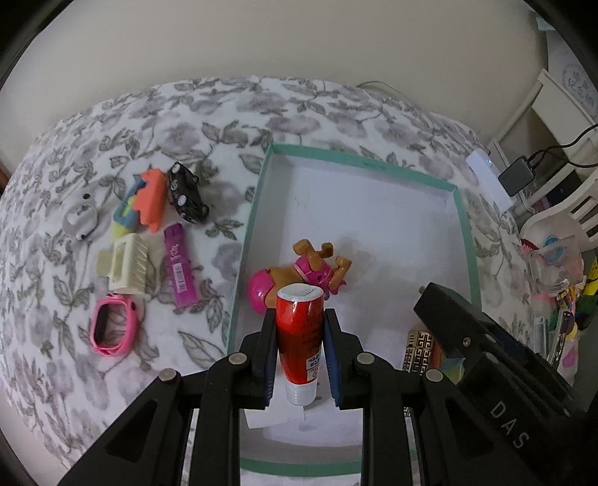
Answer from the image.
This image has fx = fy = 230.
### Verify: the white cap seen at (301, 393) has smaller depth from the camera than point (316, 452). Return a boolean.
True

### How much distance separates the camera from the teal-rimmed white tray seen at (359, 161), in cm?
22.7 cm

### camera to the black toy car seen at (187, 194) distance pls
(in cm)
18.9 cm

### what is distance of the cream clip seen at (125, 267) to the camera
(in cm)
15.8 cm

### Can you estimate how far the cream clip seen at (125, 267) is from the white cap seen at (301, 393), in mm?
171 mm

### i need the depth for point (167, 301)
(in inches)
7.2 in

